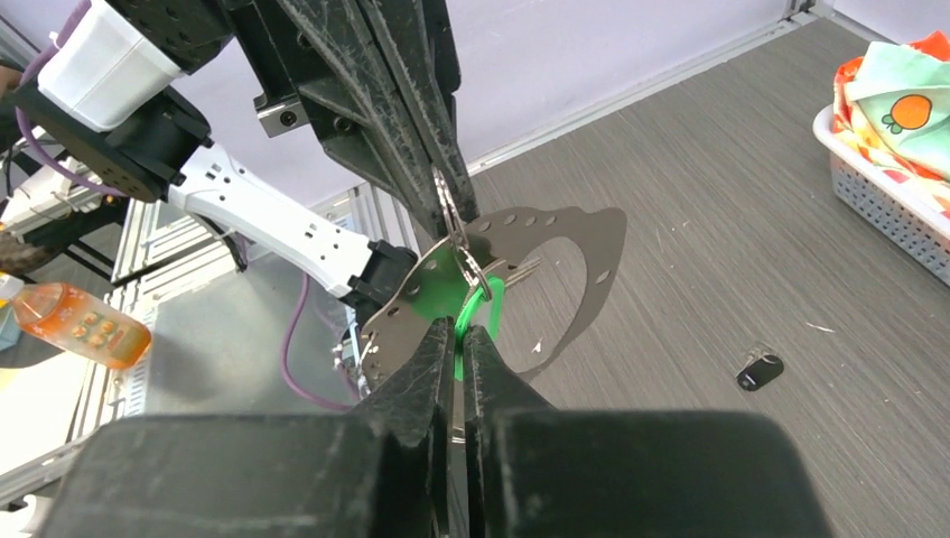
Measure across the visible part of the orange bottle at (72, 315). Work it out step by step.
Physical size ≈ 8.2 cm
Edges: (57, 347), (84, 291)
Size in the image = √((84 - 57)² + (347 - 291)²) = 62 px
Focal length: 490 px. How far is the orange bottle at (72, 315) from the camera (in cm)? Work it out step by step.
Distance from the camera = focal length × physical size / size in the image = 490 × 8.2 / 62 = 64.8 cm
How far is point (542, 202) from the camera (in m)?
0.69
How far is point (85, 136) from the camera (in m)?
0.39
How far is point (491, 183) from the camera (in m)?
0.75
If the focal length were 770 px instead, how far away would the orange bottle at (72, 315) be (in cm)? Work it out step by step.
Distance from the camera = focal length × physical size / size in the image = 770 × 8.2 / 62 = 101.8 cm
